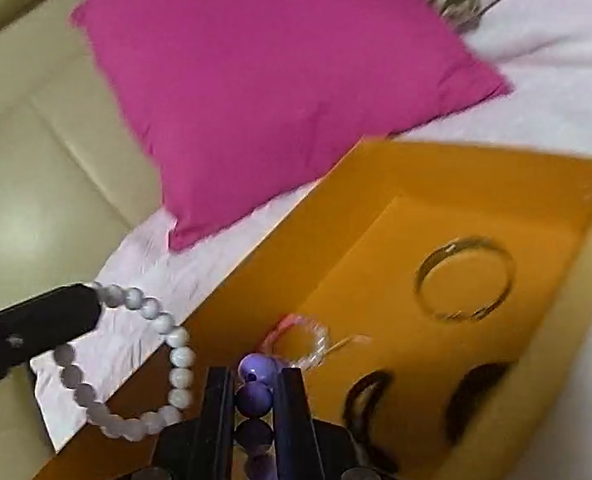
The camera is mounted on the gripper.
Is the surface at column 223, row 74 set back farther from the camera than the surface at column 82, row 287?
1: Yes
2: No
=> 1
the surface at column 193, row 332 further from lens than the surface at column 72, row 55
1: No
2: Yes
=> 1
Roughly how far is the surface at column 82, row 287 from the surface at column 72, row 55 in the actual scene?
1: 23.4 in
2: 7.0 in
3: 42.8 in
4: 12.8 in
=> 1
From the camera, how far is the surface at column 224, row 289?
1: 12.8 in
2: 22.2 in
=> 1
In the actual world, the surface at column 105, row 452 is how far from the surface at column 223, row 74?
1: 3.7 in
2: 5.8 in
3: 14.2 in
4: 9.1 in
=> 3
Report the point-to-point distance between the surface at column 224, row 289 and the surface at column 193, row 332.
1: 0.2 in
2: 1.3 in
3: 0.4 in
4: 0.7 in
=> 2
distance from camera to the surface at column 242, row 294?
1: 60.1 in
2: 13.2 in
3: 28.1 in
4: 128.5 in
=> 2
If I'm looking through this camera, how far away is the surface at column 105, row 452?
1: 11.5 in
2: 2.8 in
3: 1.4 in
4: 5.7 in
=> 1
